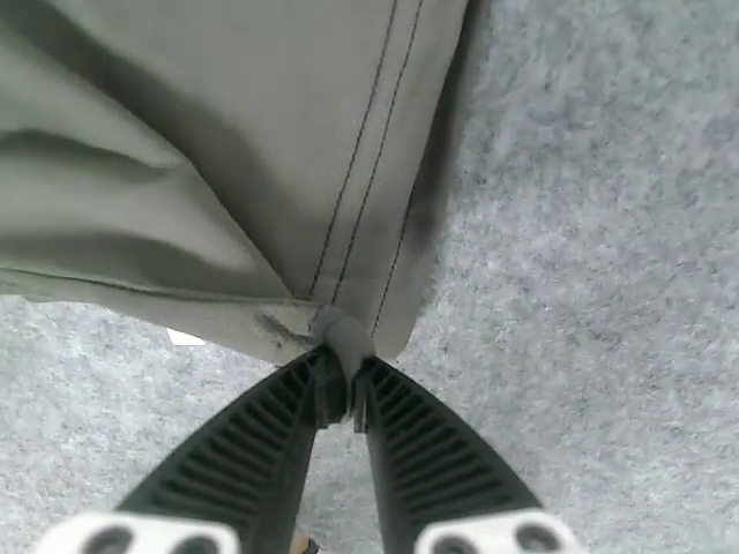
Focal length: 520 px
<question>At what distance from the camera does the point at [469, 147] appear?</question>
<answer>6.5 inches</answer>
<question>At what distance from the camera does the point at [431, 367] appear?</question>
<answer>8.0 inches</answer>
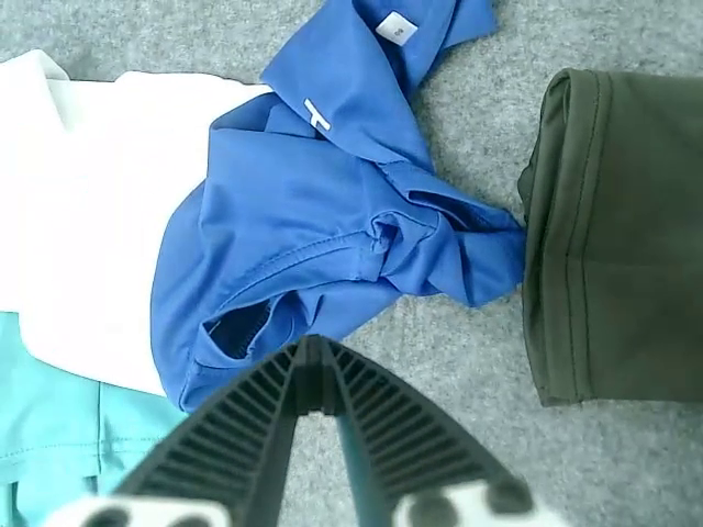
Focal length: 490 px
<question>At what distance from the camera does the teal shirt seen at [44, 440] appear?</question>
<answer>10.6 inches</answer>
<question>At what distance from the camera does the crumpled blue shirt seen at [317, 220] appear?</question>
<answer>10.2 inches</answer>
